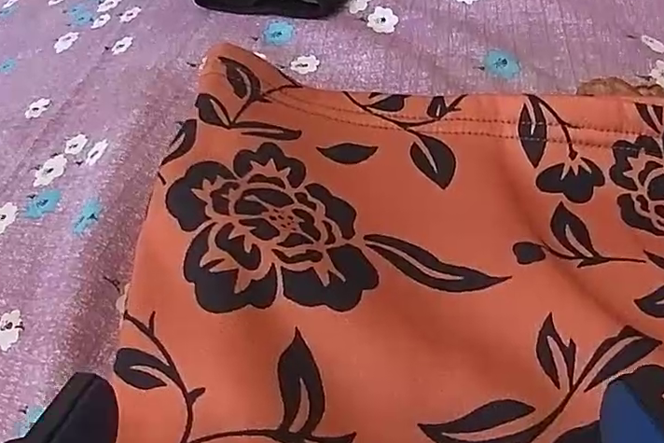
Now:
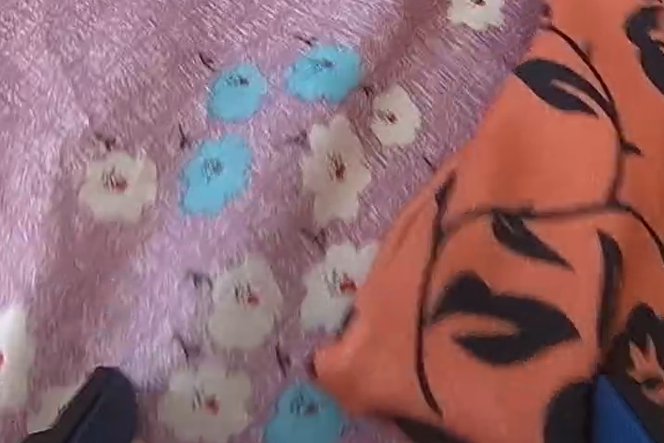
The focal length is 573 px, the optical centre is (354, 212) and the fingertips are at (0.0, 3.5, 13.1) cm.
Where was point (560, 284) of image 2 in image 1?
out of view
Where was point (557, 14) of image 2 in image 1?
[130, 300]
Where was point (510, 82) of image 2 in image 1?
[115, 381]
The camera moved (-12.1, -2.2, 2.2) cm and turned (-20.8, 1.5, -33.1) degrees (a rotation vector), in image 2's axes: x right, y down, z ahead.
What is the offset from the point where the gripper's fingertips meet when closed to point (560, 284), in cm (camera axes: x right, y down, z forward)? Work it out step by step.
In image 1: out of view, so can't triangulate
Estimated depth: about 11.4 cm
Right of the camera: about 4.3 cm
Down from the camera: about 1.5 cm
Offset = (right, down, depth) - fingertips = (4.3, 1.5, 11.4) - (0.0, 3.5, 13.1) = (4.3, -2.0, -1.7) cm
Between the fingers? no
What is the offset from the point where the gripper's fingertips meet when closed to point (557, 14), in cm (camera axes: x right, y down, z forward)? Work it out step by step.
In image 1: (130, 300)
Lens distortion: too large to triangulate
Estimated depth: about 14.6 cm
Right of the camera: about 5.7 cm
Down from the camera: about -5.5 cm
Offset = (right, down, depth) - fingertips = (5.7, -5.5, 14.6) - (0.0, 3.5, 13.1) = (5.7, -9.0, 1.5) cm
Between the fingers? no
